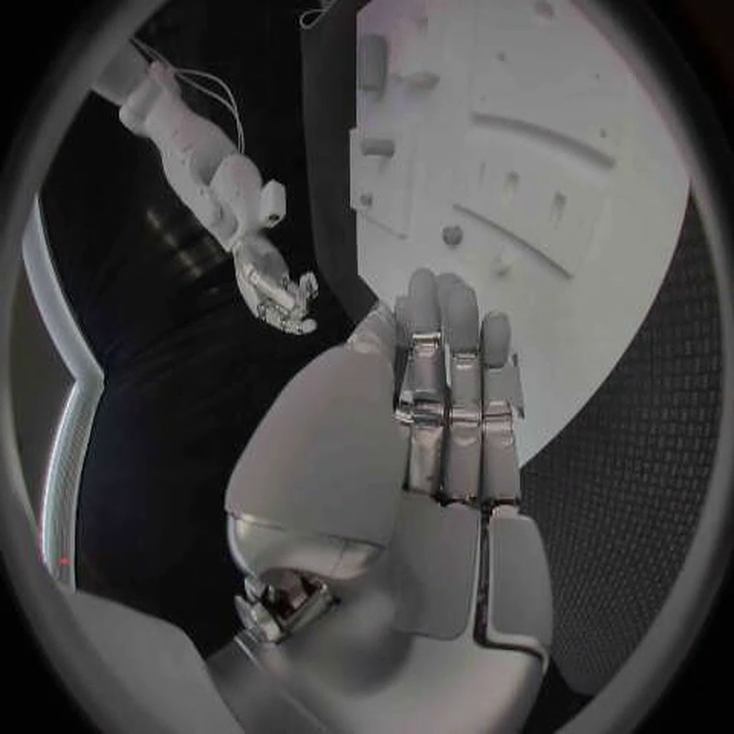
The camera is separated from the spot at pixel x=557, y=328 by 114 mm.
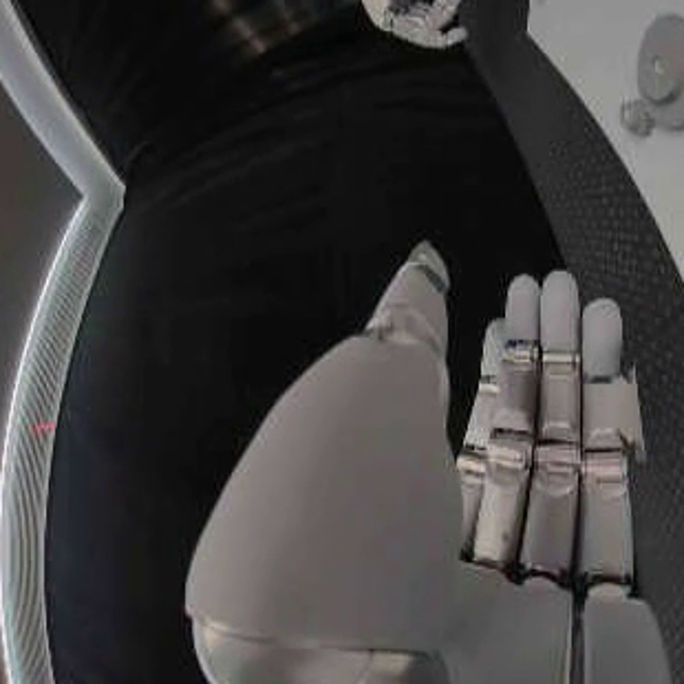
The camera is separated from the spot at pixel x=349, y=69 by 1491 mm.
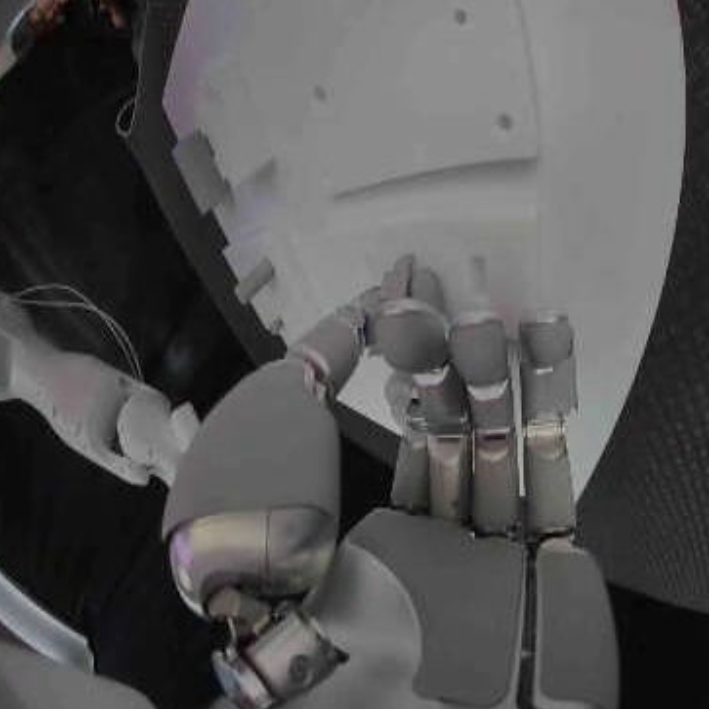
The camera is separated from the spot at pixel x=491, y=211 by 90 mm.
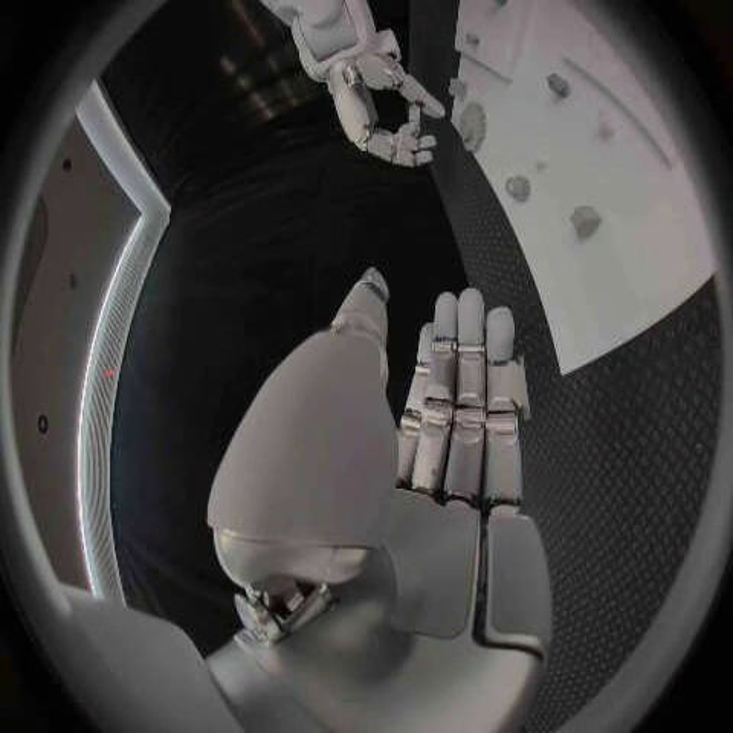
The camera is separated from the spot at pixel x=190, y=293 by 835 mm.
